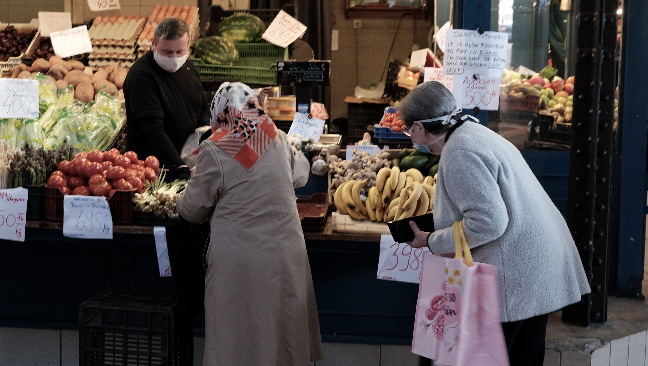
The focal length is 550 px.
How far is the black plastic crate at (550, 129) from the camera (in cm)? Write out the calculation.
Edges: (531, 126), (571, 131)
Physical size ≈ 29.0 cm
Size in pixels = √((571 - 531)² + (131 - 126)²) = 40 px
Distance from the camera = focal length × physical size / size in pixels = 550 × 29.0 / 40 = 398.8 cm
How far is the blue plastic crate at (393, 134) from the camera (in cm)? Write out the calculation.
Edges: (374, 130), (410, 137)
Physical size ≈ 25.0 cm
Size in pixels = √((410 - 374)² + (137 - 130)²) = 37 px
Distance from the camera = focal length × physical size / size in pixels = 550 × 25.0 / 37 = 371.6 cm
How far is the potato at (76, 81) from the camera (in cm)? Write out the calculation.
Edges: (63, 79), (90, 79)
Physical size ≈ 23.1 cm
Size in pixels = 90 - 63 = 27 px
Distance from the camera = focal length × physical size / size in pixels = 550 × 23.1 / 27 = 470.6 cm
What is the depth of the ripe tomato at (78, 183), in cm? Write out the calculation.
Edges: (67, 182), (86, 182)
Physical size ≈ 9.9 cm
Size in pixels = 86 - 67 = 19 px
Distance from the camera = focal length × physical size / size in pixels = 550 × 9.9 / 19 = 286.6 cm
